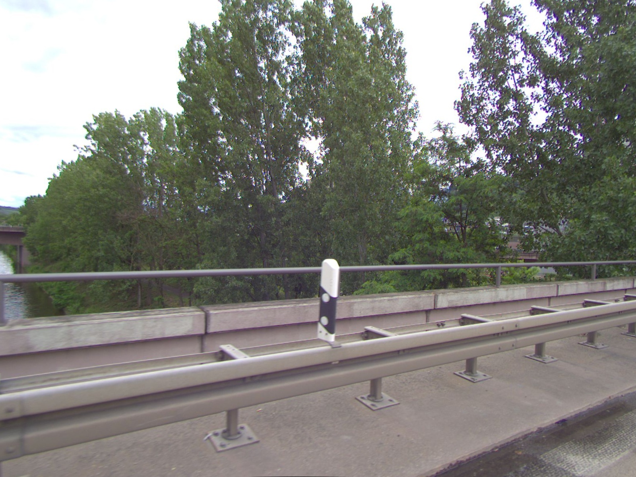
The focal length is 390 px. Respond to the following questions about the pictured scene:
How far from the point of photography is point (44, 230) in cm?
7154

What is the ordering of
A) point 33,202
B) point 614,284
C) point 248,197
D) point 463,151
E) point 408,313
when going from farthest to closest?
point 33,202 > point 248,197 > point 463,151 > point 614,284 > point 408,313

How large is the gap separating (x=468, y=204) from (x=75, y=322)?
51514 millimetres

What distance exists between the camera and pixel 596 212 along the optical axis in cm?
1019

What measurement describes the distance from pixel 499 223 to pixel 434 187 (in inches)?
144

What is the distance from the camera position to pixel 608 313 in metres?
5.26

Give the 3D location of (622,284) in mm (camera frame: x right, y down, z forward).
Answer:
(6229, 901, 8310)

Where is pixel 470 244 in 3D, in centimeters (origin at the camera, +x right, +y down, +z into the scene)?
(606, 23, 1588)

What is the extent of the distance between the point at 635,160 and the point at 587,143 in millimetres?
1296

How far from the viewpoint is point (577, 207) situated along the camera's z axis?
1097 cm

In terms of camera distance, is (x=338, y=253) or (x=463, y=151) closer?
(x=463, y=151)

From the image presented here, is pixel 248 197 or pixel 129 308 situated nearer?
pixel 248 197

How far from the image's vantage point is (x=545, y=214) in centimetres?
1459

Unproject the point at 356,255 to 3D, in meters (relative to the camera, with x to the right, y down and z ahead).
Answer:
(1.79, 0.76, 18.60)

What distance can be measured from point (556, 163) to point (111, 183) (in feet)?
140

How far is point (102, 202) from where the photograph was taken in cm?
4562

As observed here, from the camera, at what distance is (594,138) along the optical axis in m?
10.7

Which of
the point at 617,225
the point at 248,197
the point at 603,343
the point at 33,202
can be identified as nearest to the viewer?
the point at 603,343

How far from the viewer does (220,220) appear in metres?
22.2

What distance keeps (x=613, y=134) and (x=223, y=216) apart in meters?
18.1

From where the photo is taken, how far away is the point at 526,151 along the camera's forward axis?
49.4ft

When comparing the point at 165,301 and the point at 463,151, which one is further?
the point at 165,301

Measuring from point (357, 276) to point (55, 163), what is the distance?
7008cm
